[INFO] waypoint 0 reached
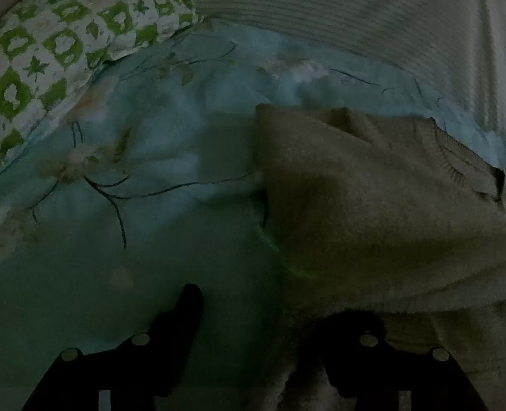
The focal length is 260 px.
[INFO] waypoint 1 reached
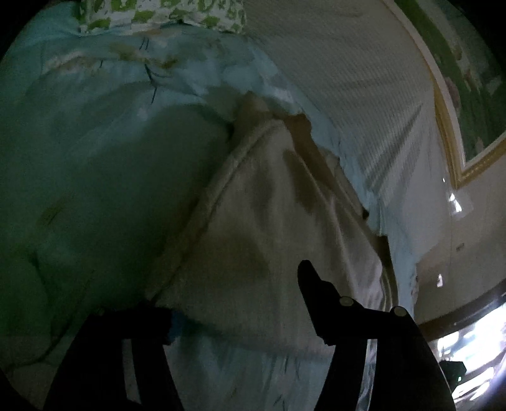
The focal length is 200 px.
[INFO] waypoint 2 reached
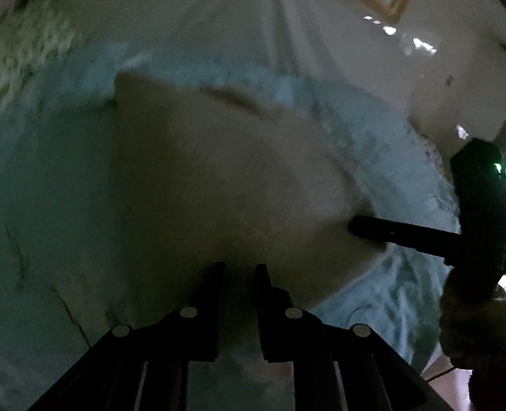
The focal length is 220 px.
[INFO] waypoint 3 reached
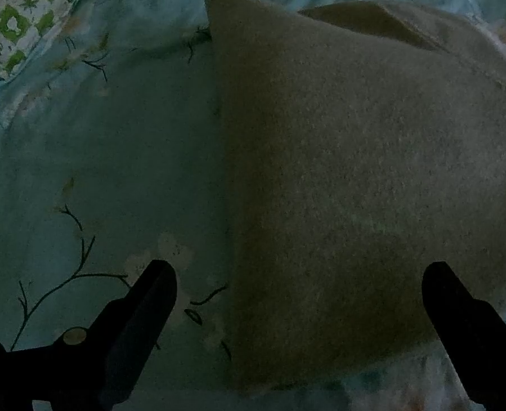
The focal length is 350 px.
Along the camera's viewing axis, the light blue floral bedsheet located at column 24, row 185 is 23.4 cm out.
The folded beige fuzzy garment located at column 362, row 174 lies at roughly 16.4 cm from the camera.
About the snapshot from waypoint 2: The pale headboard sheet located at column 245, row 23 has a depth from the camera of 40.7 cm.
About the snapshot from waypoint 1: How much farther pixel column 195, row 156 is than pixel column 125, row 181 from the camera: 4.4 cm.
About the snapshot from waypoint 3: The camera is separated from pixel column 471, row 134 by 17.0 cm.
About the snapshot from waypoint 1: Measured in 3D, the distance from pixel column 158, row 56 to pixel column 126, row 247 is 21.0 cm.
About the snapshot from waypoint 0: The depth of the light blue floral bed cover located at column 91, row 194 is 13.7 cm.
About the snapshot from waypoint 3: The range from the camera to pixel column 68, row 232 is 20.8 cm.
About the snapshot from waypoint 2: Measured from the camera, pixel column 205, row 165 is 16.2 cm away.
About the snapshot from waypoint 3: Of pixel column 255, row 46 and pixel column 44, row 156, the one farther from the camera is pixel column 44, row 156.
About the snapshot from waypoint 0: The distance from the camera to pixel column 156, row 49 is 24.6 cm.
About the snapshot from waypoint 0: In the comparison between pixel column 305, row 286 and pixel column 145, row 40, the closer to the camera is pixel column 305, row 286.
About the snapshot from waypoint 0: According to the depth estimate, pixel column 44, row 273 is 10.4 cm from the camera.
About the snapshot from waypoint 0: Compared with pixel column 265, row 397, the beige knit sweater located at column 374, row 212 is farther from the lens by 3.5 cm.
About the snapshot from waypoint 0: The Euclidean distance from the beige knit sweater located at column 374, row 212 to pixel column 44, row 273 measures 18.1 cm.
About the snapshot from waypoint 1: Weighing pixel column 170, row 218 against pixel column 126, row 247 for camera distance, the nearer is pixel column 126, row 247.
